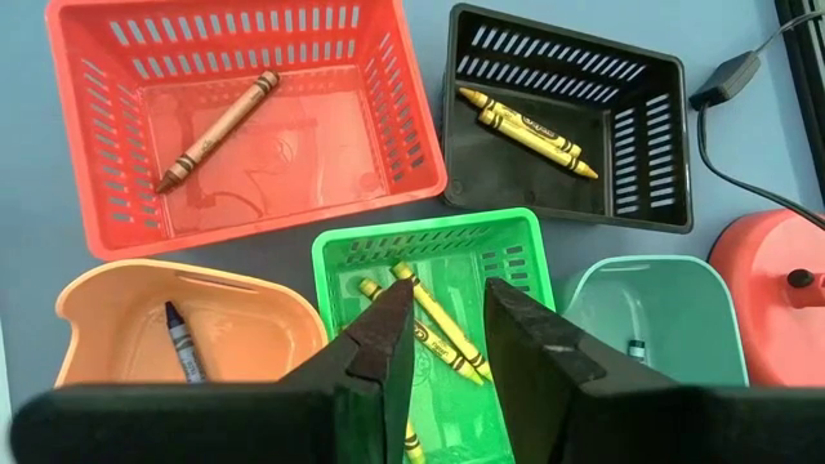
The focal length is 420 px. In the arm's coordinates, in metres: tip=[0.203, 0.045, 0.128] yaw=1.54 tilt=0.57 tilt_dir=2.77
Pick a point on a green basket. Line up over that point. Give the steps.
Green basket: pixel (465, 249)
Where the gripper would land: (380, 301)
Offset right in the image ≈ 0.051 m
Offset up in the image ≈ 0.032 m
Image right, in the arm's axes = (cos(yaw), sin(yaw)) = (cos(1.54), sin(1.54)) = (0.031, 1.000)
Image up, in the arm's axes = (-sin(yaw), cos(yaw)) = (-1.000, 0.031)
Move = offset right × image right + offset up × image up = 0.051 × (0.031, 1.000) + 0.032 × (-1.000, 0.031) = (-0.030, 0.052) m
Target = tip + move = (0.203, 0.045) + (-0.030, 0.052) = (0.173, 0.097) m
Length of the move = √((-0.030)² + 0.052²) = 0.060 m
Already lined up (within 0.02 m)? 0.060 ≥ 0.02, so no
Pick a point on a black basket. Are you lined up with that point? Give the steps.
Black basket: pixel (597, 88)
Where the gripper would land: (380, 301)
Offset right in the image ≈ 0.142 m
Offset up in the image ≈ 0.140 m
Image right, in the arm's axes = (cos(yaw), sin(yaw)) = (cos(1.54), sin(1.54)) = (0.031, 1.000)
Image up, in the arm's axes = (-sin(yaw), cos(yaw)) = (-1.000, 0.031)
Move = offset right × image right + offset up × image up = 0.142 × (0.031, 1.000) + 0.140 × (-1.000, 0.031) = (-0.136, 0.146) m
Target = tip + move = (0.203, 0.045) + (-0.136, 0.146) = (0.067, 0.191) m
Length of the move = √((-0.136)² + 0.146²) = 0.200 m
Lined up (within 0.02 m)? 0.200 ≥ 0.02, so no
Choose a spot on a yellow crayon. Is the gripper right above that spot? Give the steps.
Yellow crayon: pixel (487, 116)
Where the gripper would land: (380, 301)
Offset right in the image ≈ 0.066 m
Offset up in the image ≈ 0.117 m
Image right, in the arm's axes = (cos(yaw), sin(yaw)) = (cos(1.54), sin(1.54)) = (0.031, 1.000)
Image up, in the arm's axes = (-sin(yaw), cos(yaw)) = (-1.000, 0.031)
Move = offset right × image right + offset up × image up = 0.066 × (0.031, 1.000) + 0.117 × (-1.000, 0.031) = (-0.115, 0.070) m
Target = tip + move = (0.203, 0.045) + (-0.115, 0.070) = (0.088, 0.115) m
Length of the move = √((-0.115)² + 0.070²) = 0.135 m
Lined up (within 0.02 m)? 0.135 ≥ 0.02, so no
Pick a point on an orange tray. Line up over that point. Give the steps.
Orange tray: pixel (255, 329)
Where the gripper would land: (380, 301)
Offset right in the image ≈ -0.067 m
Offset up in the image ≈ -0.014 m
Image right, in the arm's axes = (cos(yaw), sin(yaw)) = (cos(1.54), sin(1.54)) = (0.031, 1.000)
Image up, in the arm's axes = (-sin(yaw), cos(yaw)) = (-1.000, 0.031)
Move = offset right × image right + offset up × image up = -0.067 × (0.031, 1.000) + (-0.014) × (-1.000, 0.031) = (0.012, -0.067) m
Target = tip + move = (0.203, 0.045) + (0.012, -0.067) = (0.215, -0.022) m
Length of the move = √(0.012² + (-0.067)²) = 0.068 m
Already lined up (within 0.02 m)? 0.068 ≥ 0.02, so no
